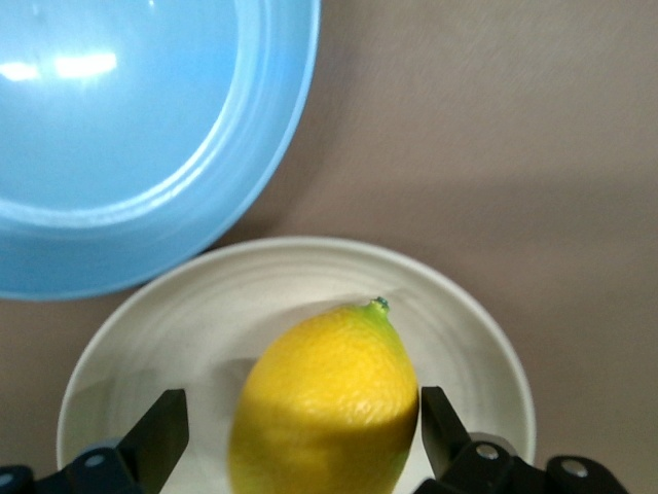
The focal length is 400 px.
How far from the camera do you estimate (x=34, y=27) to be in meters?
0.136

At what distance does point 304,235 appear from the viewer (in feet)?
0.538

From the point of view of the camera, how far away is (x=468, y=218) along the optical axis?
165 millimetres

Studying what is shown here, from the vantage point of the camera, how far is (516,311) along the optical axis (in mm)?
174

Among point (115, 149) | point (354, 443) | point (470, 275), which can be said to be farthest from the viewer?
point (470, 275)

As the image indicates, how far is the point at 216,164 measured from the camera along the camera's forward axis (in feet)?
0.468

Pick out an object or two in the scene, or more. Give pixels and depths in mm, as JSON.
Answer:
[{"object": "yellow lemon", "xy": [330, 402], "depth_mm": 126}, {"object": "beige plate", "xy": [166, 330], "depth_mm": 149}]

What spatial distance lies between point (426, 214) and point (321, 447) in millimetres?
96

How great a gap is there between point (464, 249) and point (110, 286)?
0.134 m

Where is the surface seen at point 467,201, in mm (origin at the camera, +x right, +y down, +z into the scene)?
(56, -19, 163)

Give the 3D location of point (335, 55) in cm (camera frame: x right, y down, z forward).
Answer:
(0.2, -7.2, 14.8)

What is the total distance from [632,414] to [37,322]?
26.7cm

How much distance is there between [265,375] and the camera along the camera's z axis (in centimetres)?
13.7

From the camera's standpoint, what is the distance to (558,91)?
154 mm

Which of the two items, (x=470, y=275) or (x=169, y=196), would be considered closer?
(x=169, y=196)

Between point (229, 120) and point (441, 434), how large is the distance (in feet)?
0.413

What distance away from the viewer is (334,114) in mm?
153

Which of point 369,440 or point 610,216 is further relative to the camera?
point 610,216
